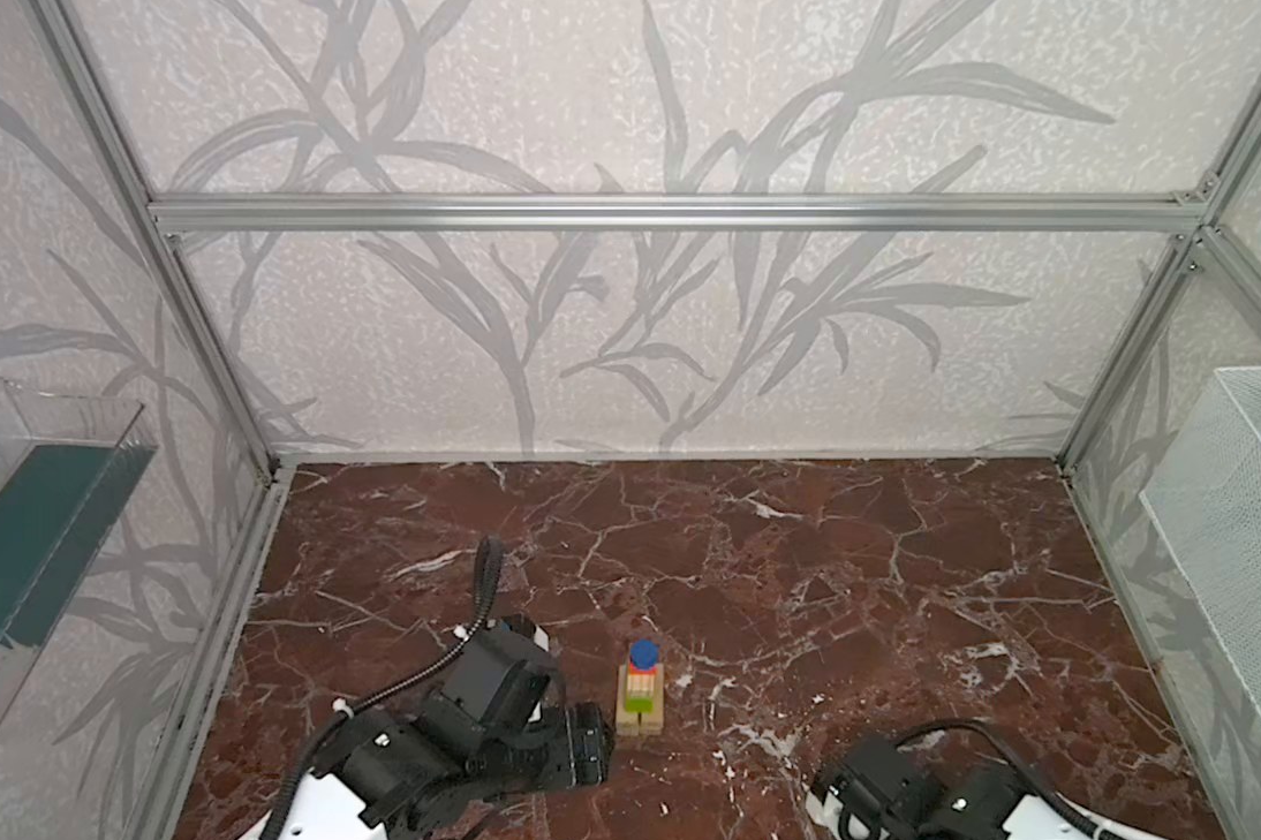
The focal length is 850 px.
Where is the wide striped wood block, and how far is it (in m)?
(641, 685), 0.922 m
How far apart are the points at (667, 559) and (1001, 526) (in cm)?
46.4
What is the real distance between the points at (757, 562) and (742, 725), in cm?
24.1
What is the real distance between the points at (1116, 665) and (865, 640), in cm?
29.9
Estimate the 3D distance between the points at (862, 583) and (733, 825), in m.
0.38
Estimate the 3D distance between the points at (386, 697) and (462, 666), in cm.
5.7
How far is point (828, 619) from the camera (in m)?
1.07
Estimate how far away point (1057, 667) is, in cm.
102.6
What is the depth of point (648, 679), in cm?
92.7
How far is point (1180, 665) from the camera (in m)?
1.06
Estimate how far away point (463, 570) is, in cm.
111.4
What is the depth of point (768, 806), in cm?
90.9
